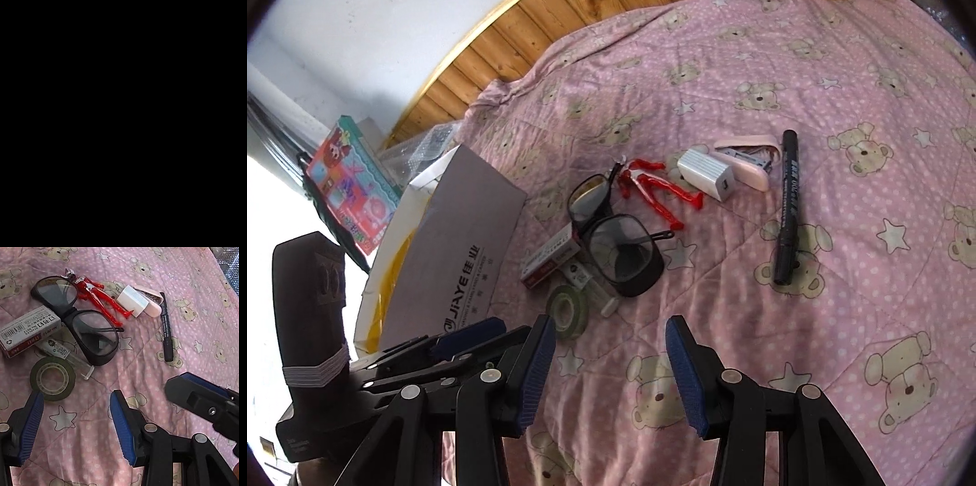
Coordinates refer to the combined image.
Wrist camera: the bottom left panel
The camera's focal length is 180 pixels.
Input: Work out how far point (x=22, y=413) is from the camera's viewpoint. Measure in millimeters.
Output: 84 millimeters.
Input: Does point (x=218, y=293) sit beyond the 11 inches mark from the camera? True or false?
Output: True.
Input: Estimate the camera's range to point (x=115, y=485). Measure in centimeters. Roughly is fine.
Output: 18 centimeters.
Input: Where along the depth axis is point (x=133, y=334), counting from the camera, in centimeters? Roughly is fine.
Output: 25 centimeters.
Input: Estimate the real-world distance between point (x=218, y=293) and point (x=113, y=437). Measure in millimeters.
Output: 548 millimeters.
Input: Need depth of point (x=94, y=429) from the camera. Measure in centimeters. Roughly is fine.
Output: 19 centimeters.
